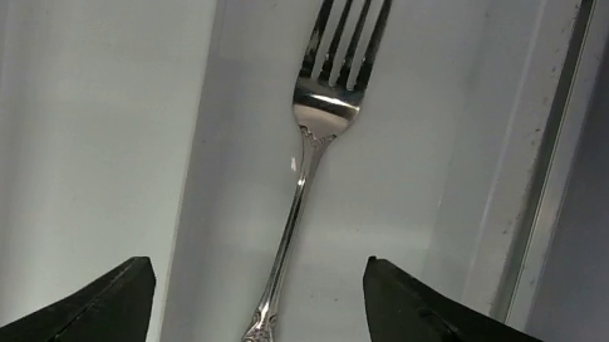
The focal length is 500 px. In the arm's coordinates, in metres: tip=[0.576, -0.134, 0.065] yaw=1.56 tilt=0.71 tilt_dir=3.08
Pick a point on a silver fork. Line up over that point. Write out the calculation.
Silver fork: at (325, 103)
Where the gripper would land: (252, 231)
Error right in the image ≈ 0.028 m
Error up in the image ≈ 0.050 m
Image right, in the arm's axes = (cos(yaw), sin(yaw)) = (cos(1.56), sin(1.56)) = (0.011, 1.000)
Image up, in the arm's axes = (-sin(yaw), cos(yaw)) = (-1.000, 0.011)
Move = error right × image right + error up × image up = 0.028 × (0.011, 1.000) + 0.050 × (-1.000, 0.011) = (-0.050, 0.029) m
New position = tip + move = (0.576, -0.134) + (-0.050, 0.029) = (0.526, -0.105) m
Distance to move = √((-0.050)² + 0.029²) = 0.058 m
Lined up already (within 0.02 m)? 0.058 ≥ 0.02, so no
